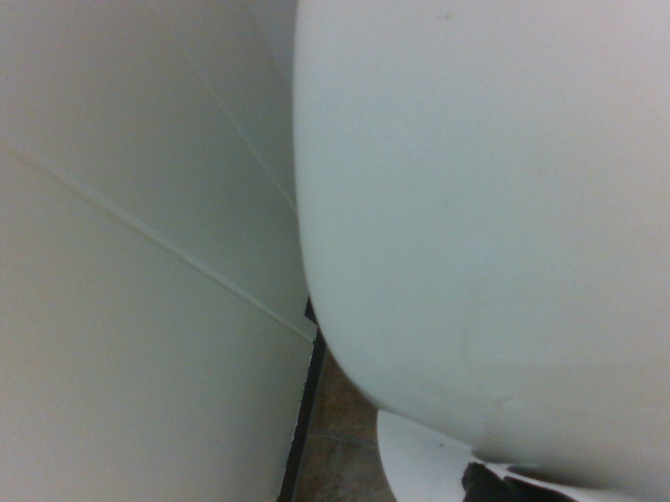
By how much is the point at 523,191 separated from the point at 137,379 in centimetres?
30.2

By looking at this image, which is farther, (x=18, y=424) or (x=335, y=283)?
(x=18, y=424)

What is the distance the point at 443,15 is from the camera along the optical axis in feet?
0.44

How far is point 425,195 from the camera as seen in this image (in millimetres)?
133

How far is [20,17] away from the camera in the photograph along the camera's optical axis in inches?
9.44

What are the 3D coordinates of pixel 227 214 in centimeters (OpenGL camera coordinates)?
(-7.7, 2.1, -44.9)

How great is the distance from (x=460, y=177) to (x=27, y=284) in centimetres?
21.0

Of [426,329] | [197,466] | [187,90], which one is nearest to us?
[426,329]

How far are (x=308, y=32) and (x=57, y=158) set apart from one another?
16.5 cm

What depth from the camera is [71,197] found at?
285mm

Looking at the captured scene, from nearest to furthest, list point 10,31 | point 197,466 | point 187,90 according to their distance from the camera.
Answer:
point 10,31
point 187,90
point 197,466

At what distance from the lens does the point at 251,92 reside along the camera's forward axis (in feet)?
1.47

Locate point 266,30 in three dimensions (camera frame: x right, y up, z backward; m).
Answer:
(-0.048, 0.148, -0.442)

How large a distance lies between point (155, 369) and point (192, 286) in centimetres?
5.8

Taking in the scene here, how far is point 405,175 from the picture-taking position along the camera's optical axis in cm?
13.5

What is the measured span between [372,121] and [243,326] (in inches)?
15.74

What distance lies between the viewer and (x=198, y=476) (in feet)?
1.59

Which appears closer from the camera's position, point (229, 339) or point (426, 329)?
point (426, 329)

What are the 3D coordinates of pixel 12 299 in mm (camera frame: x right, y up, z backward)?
(-132, -22, -261)

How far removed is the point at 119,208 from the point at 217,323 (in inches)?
6.47

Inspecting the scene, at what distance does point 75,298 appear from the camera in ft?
0.99

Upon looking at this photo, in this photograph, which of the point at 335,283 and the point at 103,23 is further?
the point at 103,23

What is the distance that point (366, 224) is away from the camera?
0.452 ft
